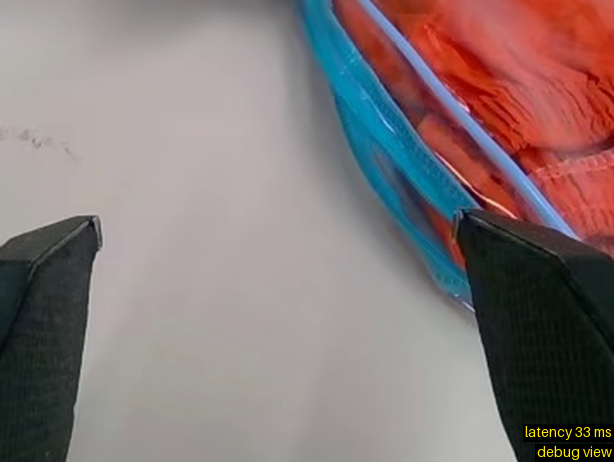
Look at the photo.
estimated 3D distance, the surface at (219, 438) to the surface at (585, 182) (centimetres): 12
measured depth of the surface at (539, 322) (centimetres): 8
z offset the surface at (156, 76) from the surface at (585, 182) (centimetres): 7
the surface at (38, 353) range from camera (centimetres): 7
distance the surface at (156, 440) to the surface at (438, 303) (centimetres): 9
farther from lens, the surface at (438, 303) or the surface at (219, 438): surface at (438, 303)
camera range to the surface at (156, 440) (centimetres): 17
